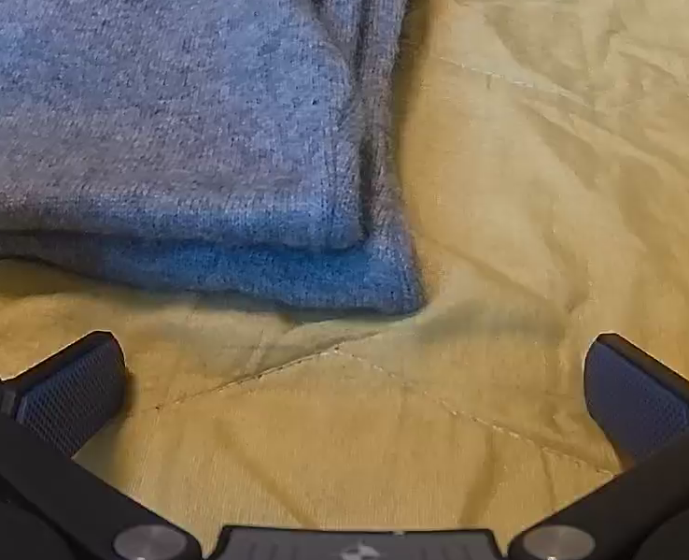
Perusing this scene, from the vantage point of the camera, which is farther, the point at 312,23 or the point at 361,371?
the point at 312,23

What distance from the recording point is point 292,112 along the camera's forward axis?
0.172 metres

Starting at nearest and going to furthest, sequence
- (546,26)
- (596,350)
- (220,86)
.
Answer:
(596,350)
(220,86)
(546,26)

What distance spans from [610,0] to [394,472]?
245 millimetres

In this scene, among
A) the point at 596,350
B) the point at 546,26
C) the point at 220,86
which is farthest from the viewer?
the point at 546,26

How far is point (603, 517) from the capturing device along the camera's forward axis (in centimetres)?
6.4

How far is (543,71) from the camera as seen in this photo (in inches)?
9.29

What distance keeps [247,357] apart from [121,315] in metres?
0.033

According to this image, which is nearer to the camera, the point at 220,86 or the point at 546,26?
the point at 220,86

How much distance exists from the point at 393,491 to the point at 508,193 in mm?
93

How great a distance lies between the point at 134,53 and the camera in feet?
0.643

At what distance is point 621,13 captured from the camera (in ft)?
0.885

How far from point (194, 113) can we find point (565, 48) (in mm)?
149

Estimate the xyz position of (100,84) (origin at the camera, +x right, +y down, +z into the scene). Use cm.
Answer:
(-7.3, -5.6, 19.1)

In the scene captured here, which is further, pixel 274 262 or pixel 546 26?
pixel 546 26

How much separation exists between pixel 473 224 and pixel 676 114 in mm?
99

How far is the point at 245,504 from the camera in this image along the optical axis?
12.8 centimetres

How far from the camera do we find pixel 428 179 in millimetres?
192

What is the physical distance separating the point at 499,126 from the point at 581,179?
0.033 metres

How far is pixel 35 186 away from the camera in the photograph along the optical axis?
0.517 ft

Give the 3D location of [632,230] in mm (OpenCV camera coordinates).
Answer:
(78, -12, 177)

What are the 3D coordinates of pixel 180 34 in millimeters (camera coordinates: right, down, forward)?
(-52, -75, 203)

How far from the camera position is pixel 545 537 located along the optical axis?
0.202ft
